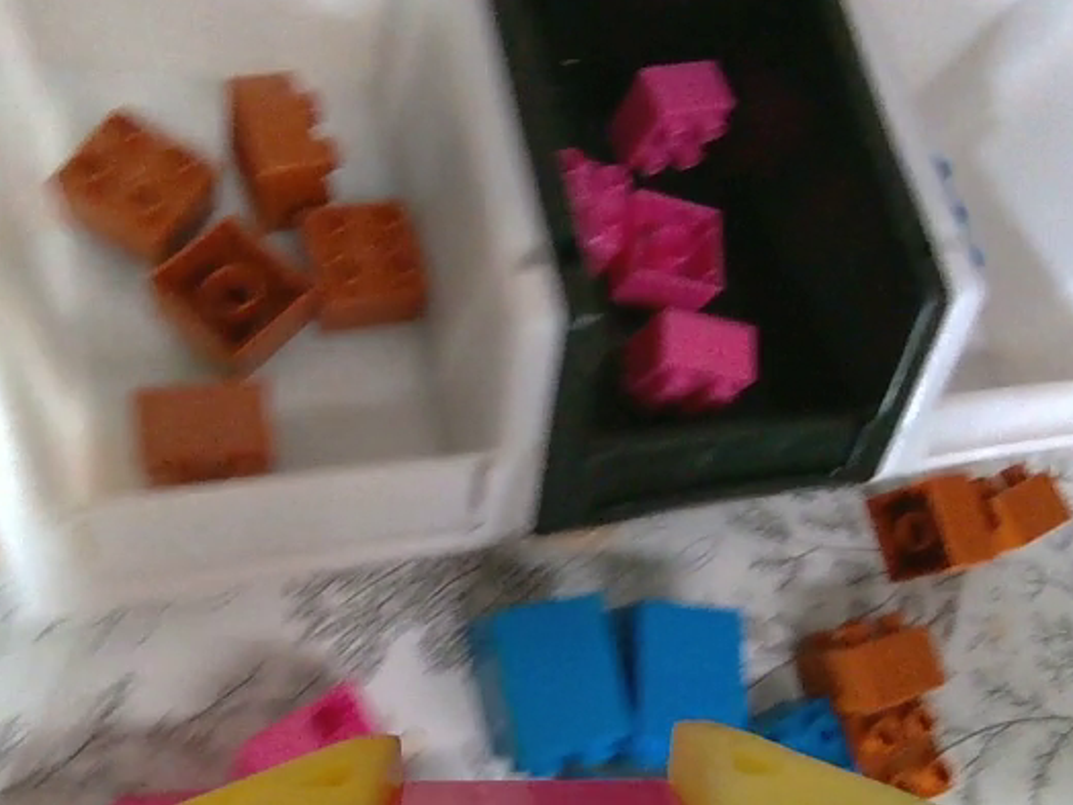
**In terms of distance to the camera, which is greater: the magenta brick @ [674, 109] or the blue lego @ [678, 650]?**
the magenta brick

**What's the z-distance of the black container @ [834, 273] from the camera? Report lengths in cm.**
24.9 centimetres

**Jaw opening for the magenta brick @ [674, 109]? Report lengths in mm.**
35 millimetres

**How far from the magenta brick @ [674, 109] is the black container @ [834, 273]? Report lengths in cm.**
8.0 centimetres

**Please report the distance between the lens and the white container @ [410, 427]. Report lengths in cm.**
24.2 centimetres

